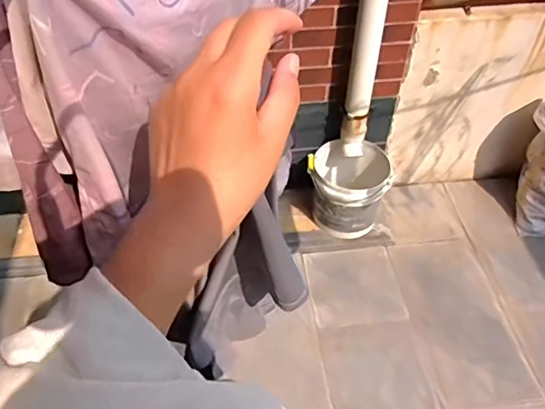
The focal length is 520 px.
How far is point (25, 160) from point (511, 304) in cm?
166.5

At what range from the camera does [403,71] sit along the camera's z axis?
5.337ft

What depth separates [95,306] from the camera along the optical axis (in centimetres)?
25.4

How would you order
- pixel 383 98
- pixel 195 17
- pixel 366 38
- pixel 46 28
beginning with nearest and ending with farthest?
pixel 46 28
pixel 195 17
pixel 366 38
pixel 383 98

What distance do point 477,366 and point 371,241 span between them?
0.500 m

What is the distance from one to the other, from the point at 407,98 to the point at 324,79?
0.313 m

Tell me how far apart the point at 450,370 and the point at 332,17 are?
1.051 m

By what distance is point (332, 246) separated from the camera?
1731mm

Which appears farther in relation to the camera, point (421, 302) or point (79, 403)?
point (421, 302)

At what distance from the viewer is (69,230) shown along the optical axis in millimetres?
327

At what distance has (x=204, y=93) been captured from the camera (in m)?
0.257

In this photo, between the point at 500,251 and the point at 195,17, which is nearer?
the point at 195,17

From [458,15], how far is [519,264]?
830mm

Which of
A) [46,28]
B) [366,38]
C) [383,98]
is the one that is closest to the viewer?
[46,28]

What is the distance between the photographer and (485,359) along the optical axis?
59.21 inches

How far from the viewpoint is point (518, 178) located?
6.101 ft

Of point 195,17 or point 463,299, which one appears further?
point 463,299

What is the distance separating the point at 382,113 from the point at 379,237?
0.418 m

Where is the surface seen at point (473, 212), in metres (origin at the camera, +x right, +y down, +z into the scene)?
(0.741, 0.029, 1.940)

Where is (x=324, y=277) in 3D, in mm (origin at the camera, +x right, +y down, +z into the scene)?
(166, 231, 1665)

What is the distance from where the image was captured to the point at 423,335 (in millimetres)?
1542

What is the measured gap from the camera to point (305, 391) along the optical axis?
141.5 centimetres

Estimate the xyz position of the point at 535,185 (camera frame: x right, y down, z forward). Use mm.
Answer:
(889, -65, 1792)
